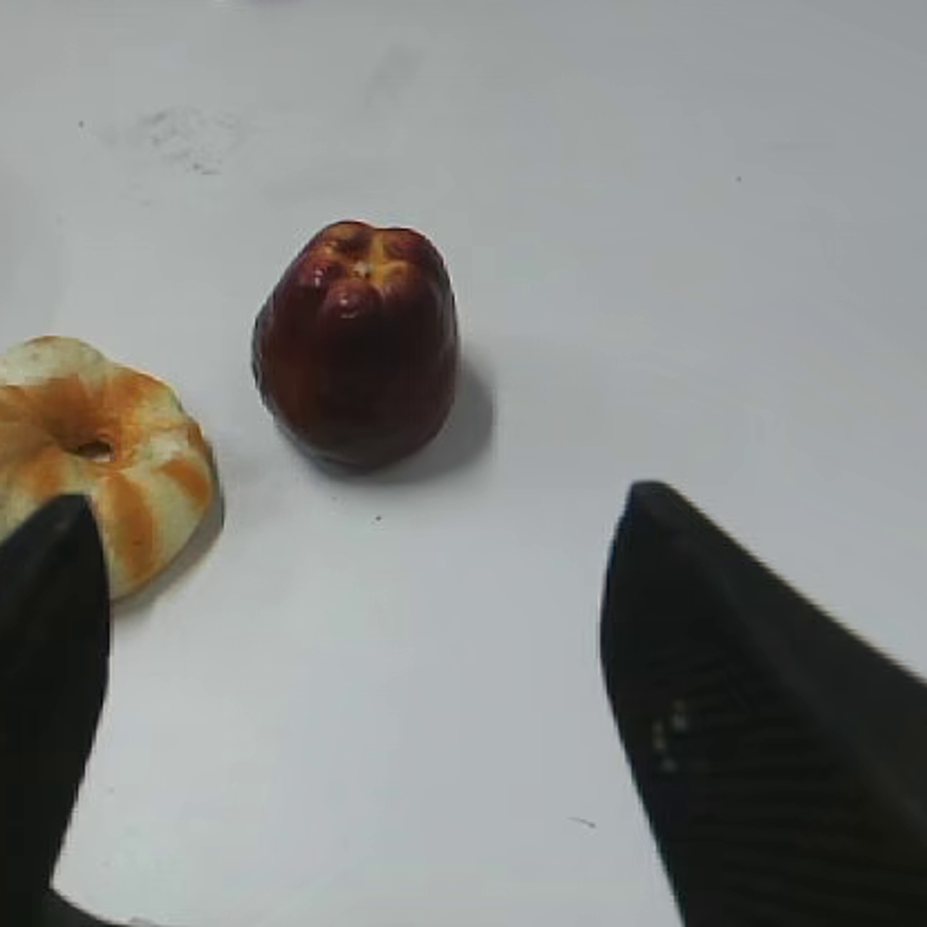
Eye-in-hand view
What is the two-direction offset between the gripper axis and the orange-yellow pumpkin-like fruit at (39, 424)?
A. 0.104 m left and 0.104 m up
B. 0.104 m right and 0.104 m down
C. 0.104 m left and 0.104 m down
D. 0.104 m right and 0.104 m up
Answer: C
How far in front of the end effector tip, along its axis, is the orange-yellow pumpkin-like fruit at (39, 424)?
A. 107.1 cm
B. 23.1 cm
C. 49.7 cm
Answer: B
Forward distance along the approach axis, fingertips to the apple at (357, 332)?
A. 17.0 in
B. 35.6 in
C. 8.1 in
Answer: C
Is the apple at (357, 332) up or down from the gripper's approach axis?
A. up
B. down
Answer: B
